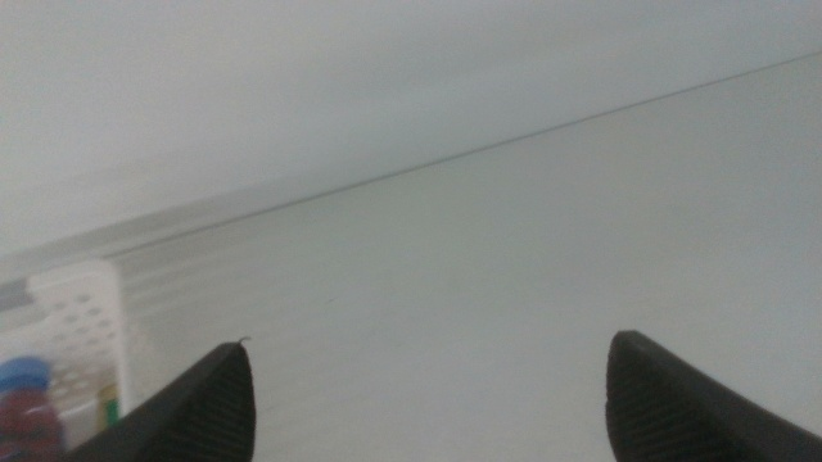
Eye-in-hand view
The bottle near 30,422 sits 0.388 m from the gripper's fingertips.
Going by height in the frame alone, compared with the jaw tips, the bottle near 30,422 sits lower.
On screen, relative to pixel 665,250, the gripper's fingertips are lower.
